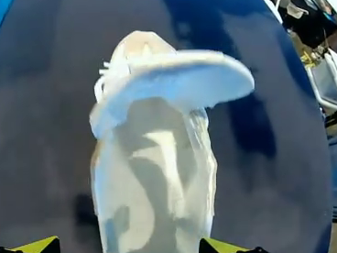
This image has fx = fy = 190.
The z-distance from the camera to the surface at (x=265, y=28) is 35.9 centimetres.
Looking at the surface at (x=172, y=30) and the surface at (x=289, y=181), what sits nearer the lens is the surface at (x=289, y=181).
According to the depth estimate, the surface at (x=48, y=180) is 19.3 centimetres from the camera.
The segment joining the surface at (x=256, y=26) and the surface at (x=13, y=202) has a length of 53.6 centimetres.
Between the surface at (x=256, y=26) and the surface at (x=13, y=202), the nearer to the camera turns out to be the surface at (x=13, y=202).
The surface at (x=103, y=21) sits 28.0 centimetres from the camera.
